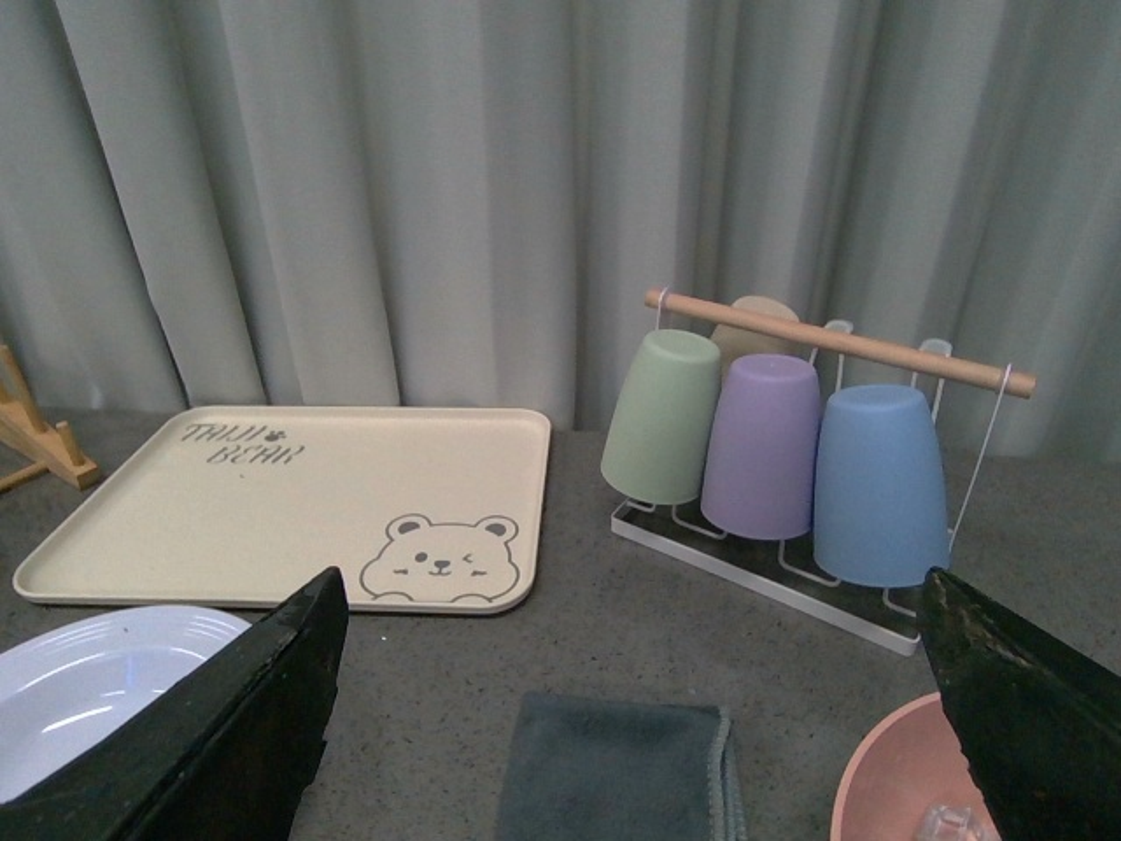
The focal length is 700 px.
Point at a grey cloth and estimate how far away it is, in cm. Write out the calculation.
Position in the image: (601, 770)
Opposite edges: (508, 767), (734, 767)
Apparent size = 734 - 508 = 226 px
Physical size: about 11.9 cm
Distance from the camera = focal length * physical size / apparent size = 700 * 11.9 / 226 = 36.9 cm
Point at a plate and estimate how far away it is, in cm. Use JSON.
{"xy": [76, 682], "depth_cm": 40.5}
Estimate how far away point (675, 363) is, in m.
0.450
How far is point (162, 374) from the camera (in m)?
0.706
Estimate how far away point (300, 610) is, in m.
0.086
